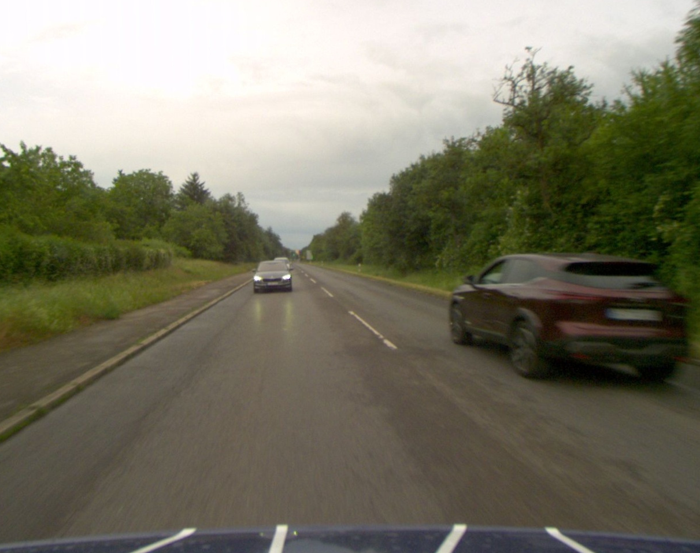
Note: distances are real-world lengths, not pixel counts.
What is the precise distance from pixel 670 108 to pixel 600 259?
4.66 m

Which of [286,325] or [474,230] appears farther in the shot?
[474,230]

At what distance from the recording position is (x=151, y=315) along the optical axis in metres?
14.4

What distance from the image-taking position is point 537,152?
2088 cm

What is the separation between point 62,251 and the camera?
17.7 m

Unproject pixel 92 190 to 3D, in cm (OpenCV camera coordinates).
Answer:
(-1725, -567, 3277)

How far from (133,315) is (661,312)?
42.1ft

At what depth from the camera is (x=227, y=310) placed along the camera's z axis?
16.9 meters

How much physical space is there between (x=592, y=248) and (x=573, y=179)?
105 inches

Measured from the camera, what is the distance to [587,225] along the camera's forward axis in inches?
771

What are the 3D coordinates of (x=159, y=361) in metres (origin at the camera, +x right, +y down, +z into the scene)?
(-3.24, 1.42, 8.46)

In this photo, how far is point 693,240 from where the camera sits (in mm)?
13880

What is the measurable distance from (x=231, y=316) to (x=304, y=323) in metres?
3.22

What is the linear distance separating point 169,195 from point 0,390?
74.3 m

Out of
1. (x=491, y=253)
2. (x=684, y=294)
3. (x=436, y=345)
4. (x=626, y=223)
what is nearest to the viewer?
(x=684, y=294)

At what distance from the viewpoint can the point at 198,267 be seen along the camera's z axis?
42.3 m

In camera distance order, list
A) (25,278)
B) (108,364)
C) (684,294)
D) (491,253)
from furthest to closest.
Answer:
1. (491,253)
2. (25,278)
3. (108,364)
4. (684,294)

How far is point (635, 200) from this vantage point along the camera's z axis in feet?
51.0

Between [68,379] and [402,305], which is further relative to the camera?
[402,305]

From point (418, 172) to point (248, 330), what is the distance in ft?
98.1

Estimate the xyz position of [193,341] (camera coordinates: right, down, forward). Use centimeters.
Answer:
(-331, 134, 1058)

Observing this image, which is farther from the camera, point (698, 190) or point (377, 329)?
point (698, 190)

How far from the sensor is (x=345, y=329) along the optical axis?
38.1 feet
